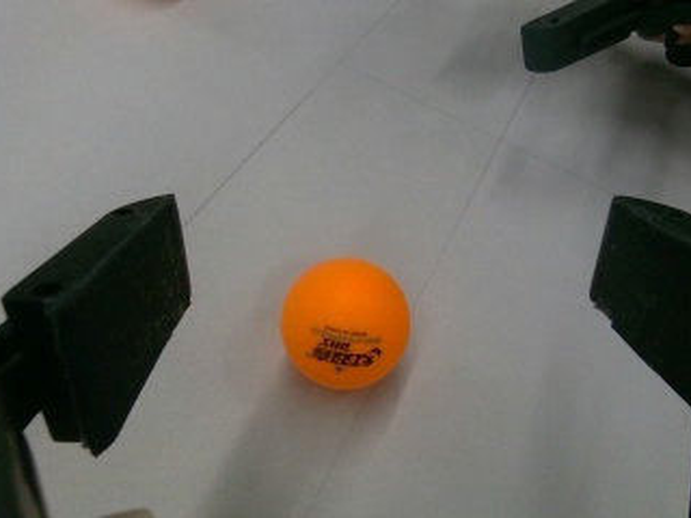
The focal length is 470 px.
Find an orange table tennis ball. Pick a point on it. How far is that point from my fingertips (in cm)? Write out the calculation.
Where the fingertips would meet: pixel (380, 238), depth ≈ 10.8 cm
Orange table tennis ball: pixel (346, 316), depth ≈ 13.0 cm
Forward = object depth − fingertip depth = 13.0 − 10.8 = 2.2 cm
Right of the fingertips ≈ -0.9 cm
Down from the fingertips ≈ 2.0 cm
Total distance = √(forward² + right² + down²) = √(2.2² + (-0.9)² + 2.0²) = 3.1 cm
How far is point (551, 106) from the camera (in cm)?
25.3
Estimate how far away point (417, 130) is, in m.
0.228
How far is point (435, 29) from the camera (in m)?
0.274
